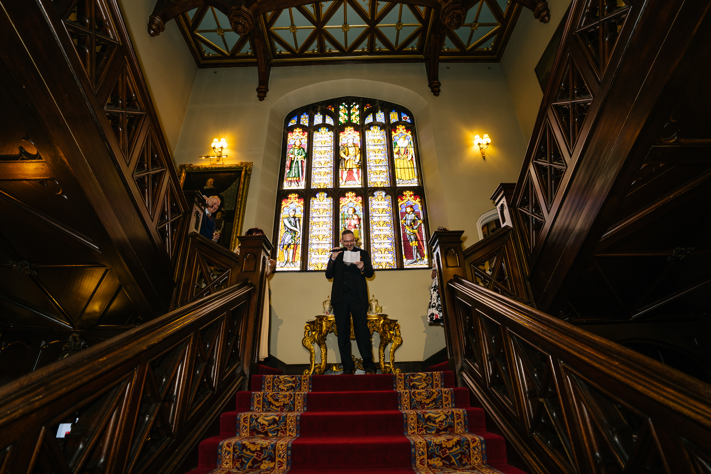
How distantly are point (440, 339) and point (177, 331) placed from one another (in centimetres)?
396

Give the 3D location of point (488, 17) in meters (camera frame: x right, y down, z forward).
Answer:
(2.57, -4.22, 7.38)

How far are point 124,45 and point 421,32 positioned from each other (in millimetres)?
6449

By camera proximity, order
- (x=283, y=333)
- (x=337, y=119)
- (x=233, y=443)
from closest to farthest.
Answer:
(x=233, y=443) → (x=283, y=333) → (x=337, y=119)

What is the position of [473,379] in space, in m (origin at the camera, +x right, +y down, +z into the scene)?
(0.83, 1.00, 2.70)

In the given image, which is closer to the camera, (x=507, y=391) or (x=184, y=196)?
(x=507, y=391)

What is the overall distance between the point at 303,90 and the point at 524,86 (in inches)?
167

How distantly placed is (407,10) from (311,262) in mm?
5178

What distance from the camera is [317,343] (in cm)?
466

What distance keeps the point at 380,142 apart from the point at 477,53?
9.40 feet

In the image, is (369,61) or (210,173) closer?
(210,173)

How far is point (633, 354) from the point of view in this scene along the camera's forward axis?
1359 mm

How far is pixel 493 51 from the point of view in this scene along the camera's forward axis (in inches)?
314

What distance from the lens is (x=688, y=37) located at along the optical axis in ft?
6.11

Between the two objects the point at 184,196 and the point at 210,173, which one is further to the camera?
the point at 210,173

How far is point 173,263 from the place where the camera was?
141 inches

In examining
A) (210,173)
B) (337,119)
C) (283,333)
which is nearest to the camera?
(283,333)

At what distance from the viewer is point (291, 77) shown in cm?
793

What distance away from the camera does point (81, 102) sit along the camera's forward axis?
2.22 m

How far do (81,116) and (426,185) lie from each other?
5.43m

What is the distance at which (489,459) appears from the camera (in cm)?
201

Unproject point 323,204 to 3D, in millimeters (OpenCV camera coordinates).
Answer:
(-572, -572, 6832)

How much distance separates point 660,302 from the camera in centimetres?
337
